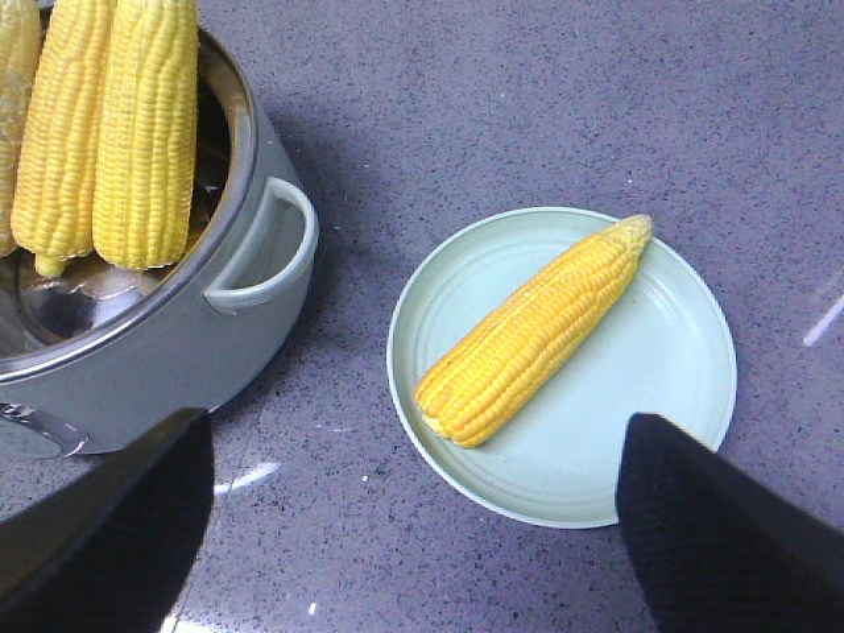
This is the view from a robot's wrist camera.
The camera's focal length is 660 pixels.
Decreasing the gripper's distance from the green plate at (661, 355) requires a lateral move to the right.
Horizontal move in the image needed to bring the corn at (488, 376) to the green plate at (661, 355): right.
